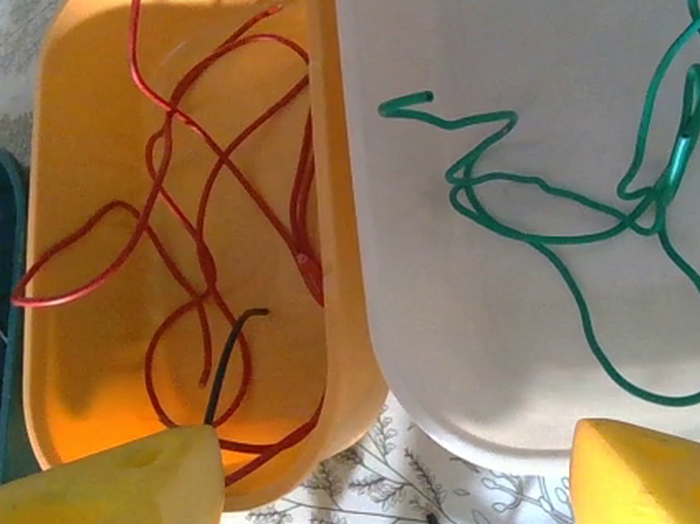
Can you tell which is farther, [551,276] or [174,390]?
[174,390]

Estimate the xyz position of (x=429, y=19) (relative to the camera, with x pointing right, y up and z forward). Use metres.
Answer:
(0.035, 0.107, 0.276)

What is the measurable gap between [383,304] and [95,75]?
21.7 cm

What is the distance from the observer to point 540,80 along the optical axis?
9.91 inches

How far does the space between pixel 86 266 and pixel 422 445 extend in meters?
0.18

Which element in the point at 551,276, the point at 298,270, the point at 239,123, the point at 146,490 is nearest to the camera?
the point at 146,490

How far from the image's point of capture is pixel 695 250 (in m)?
0.22

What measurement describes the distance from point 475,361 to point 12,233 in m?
0.31

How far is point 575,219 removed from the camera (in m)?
0.24

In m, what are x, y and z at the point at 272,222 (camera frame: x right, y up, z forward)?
(-0.037, 0.019, 0.310)

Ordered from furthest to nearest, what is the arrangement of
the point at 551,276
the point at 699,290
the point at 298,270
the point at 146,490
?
the point at 298,270
the point at 551,276
the point at 699,290
the point at 146,490

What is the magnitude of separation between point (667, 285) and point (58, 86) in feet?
0.95

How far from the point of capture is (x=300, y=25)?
1.027 feet

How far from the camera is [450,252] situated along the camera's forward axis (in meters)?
0.26

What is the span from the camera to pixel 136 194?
0.35 m

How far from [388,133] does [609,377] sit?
0.12 meters

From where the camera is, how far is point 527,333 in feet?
0.80

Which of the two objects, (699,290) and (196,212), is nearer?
(699,290)

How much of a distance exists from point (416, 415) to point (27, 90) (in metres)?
0.37

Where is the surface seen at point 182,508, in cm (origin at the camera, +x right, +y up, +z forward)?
(-2.0, -3.0, 8.2)

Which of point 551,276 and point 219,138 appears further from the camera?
point 219,138

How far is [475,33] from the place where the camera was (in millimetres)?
267

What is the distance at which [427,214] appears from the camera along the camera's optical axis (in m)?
0.26
